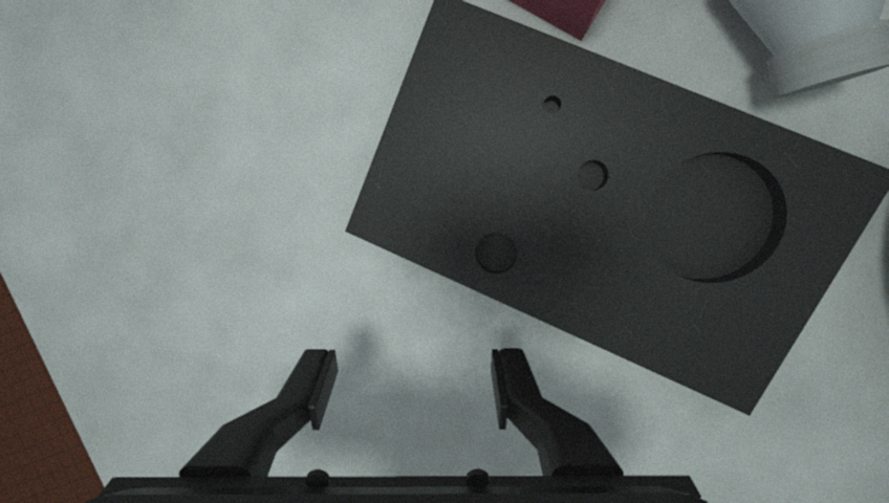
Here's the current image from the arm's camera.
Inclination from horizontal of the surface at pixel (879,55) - 15 deg
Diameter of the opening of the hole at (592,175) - 1.2 cm
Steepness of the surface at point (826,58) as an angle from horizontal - 33 deg
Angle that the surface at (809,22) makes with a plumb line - 43 deg
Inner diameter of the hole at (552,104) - 0.7 cm
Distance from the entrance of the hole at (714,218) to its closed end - 0.9 cm
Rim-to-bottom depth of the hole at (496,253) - 0.7 cm
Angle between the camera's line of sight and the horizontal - 79 deg
